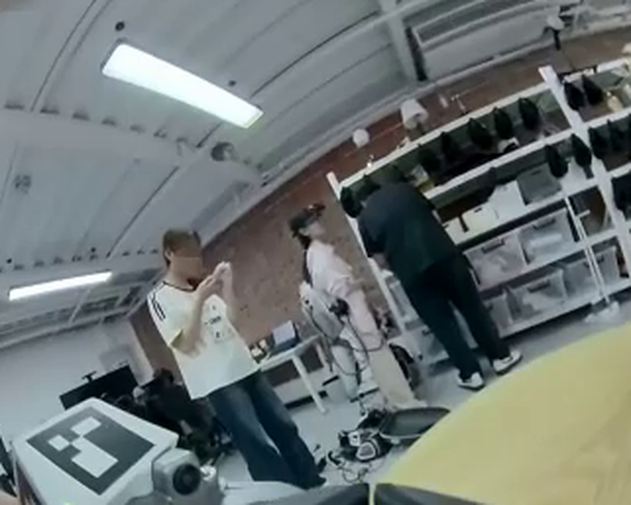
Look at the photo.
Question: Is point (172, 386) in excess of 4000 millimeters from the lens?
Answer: no

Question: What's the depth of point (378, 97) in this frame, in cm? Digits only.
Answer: 312.2

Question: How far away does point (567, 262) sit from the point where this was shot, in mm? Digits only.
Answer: 1877

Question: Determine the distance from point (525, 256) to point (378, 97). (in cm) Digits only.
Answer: 224.6

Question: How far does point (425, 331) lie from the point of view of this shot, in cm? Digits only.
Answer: 236.2

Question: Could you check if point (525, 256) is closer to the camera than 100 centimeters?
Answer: no

